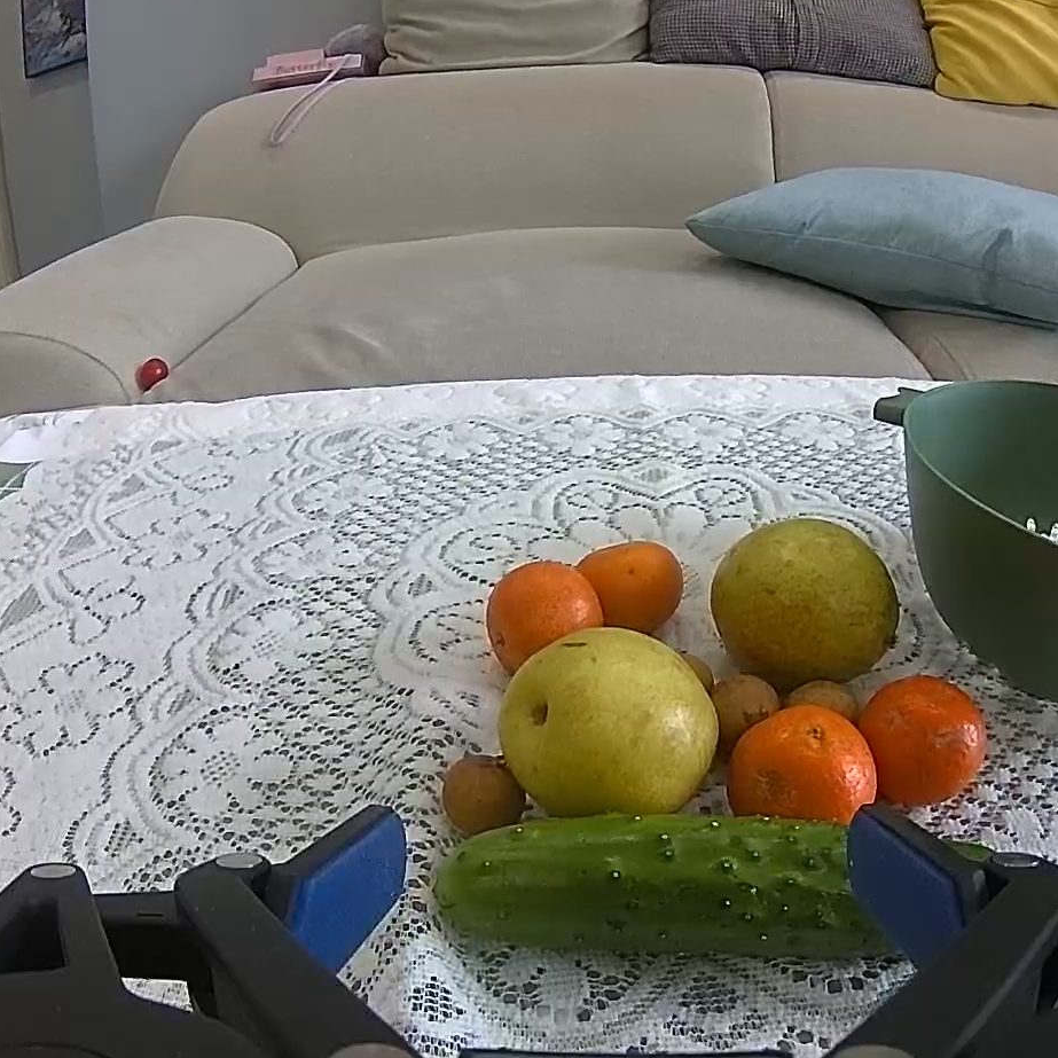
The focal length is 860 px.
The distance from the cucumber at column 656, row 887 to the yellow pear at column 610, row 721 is 1.9 in.
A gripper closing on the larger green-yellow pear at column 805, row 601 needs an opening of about 2.6 in.
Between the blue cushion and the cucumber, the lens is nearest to the cucumber.
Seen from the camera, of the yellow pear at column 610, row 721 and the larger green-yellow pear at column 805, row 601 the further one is the larger green-yellow pear.
